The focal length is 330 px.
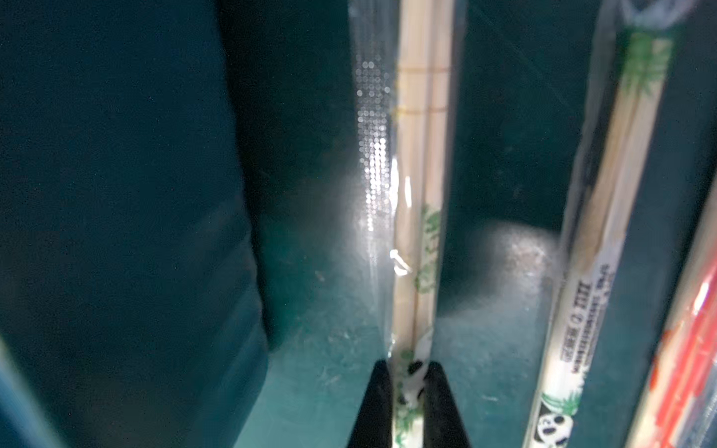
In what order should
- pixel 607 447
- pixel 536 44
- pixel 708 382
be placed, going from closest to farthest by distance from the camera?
pixel 536 44, pixel 708 382, pixel 607 447

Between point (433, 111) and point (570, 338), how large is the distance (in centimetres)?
7.4

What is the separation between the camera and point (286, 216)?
0.106m

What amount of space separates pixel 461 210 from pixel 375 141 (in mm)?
29

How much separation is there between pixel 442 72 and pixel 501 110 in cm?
1.7

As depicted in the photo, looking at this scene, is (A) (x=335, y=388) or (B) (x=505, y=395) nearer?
(B) (x=505, y=395)

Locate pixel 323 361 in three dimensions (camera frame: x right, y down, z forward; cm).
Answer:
(-1.3, 4.9, 13.5)

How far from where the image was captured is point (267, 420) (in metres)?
0.166

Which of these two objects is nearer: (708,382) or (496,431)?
(708,382)

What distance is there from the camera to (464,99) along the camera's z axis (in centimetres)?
7.5

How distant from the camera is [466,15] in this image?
0.214 ft

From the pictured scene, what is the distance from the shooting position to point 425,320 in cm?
8.9

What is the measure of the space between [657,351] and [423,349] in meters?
0.067

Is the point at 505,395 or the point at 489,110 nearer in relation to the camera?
the point at 489,110

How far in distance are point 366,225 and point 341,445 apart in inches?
4.39

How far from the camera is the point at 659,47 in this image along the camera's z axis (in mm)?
58

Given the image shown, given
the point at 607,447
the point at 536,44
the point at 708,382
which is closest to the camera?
the point at 536,44

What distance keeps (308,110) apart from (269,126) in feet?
0.042

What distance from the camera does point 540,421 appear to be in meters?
0.111

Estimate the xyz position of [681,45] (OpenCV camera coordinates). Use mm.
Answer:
(63, -32, 56)

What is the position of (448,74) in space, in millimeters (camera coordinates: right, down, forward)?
(19, -30, 67)

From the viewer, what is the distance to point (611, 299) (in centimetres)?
8.5

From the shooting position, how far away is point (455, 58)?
67 mm
